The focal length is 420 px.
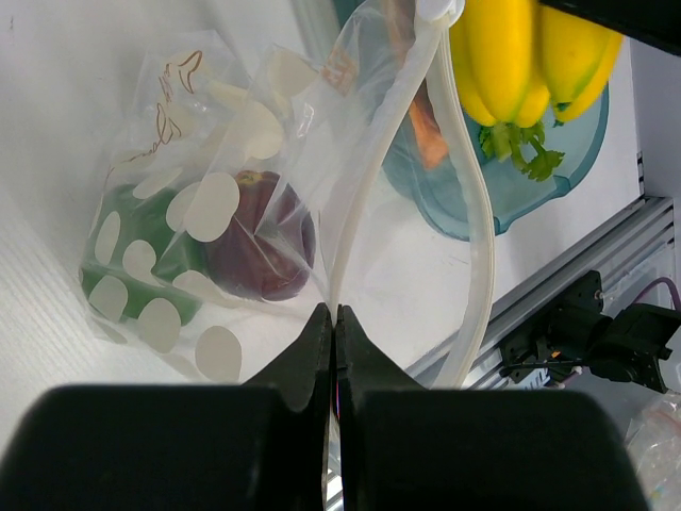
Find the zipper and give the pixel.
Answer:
[354,198]

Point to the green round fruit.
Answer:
(138, 256)

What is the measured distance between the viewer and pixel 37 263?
0.909 ft

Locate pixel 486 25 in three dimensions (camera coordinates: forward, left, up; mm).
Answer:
(239, -84, 136)

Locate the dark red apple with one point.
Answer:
(261, 240)

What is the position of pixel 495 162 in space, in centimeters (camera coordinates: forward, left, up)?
(44.2, -16.4, 10.4)

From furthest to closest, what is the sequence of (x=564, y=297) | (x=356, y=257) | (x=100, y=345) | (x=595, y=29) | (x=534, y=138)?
(x=564, y=297), (x=534, y=138), (x=356, y=257), (x=100, y=345), (x=595, y=29)

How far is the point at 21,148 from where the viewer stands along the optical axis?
262 millimetres

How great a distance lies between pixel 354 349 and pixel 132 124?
0.881ft

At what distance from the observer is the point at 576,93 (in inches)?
9.85

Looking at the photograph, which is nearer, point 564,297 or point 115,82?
point 115,82

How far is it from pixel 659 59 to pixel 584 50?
0.472m

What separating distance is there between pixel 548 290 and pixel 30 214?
558 millimetres

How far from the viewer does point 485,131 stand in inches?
17.07

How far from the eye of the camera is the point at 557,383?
59.1 centimetres

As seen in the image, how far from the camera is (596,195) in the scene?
1.841ft

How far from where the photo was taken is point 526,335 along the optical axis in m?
0.528

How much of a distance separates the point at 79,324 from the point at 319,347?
27.0cm

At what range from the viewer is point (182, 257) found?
24.8 cm

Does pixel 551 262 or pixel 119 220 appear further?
pixel 551 262
